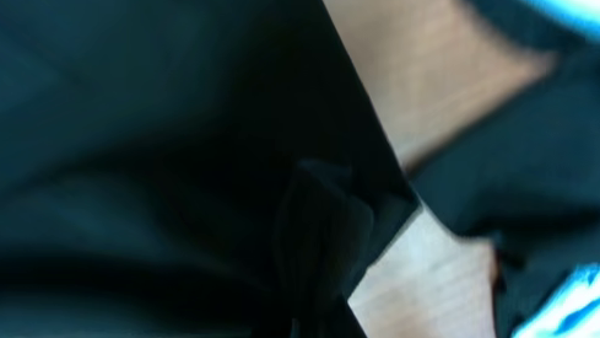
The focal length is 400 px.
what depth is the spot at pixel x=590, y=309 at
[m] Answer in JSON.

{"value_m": 0.259}

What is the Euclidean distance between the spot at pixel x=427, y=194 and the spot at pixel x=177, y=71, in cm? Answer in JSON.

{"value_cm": 15.9}

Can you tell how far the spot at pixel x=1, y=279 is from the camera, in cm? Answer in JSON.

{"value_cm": 25.0}

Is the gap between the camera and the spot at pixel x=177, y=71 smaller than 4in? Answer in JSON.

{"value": false}

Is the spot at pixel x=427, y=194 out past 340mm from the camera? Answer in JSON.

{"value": false}

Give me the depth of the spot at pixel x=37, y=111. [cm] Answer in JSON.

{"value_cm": 21.5}

